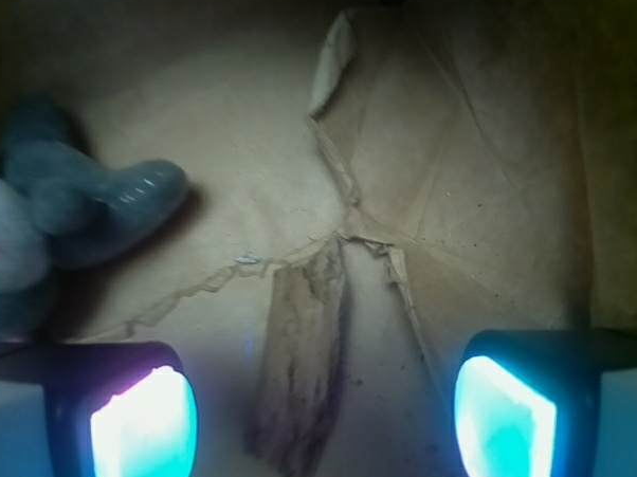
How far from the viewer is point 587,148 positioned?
0.282 ft

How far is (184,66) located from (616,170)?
0.407 ft

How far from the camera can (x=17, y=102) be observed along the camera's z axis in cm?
9.1

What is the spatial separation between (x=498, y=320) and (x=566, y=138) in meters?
0.06

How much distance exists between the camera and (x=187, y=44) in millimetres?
110

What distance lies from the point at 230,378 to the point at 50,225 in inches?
2.38

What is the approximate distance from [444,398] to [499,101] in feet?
0.30

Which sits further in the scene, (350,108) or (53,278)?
(350,108)

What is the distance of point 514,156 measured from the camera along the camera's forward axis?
10.7 cm

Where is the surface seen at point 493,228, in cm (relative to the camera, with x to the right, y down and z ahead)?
(5.4, -0.3, 10.7)

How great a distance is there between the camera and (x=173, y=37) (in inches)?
4.23

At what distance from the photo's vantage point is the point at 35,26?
9.1cm

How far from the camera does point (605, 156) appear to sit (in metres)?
0.08

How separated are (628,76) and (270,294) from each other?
0.337 feet

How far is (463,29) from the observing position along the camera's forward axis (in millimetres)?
103

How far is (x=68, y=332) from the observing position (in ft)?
0.32

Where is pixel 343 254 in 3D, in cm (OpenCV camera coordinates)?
(0.7, 0.5, 10.5)

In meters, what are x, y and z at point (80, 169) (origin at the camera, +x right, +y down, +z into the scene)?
(-0.062, -0.018, 0.086)

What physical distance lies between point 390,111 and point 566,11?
0.169 feet

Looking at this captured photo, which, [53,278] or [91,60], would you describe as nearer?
[53,278]
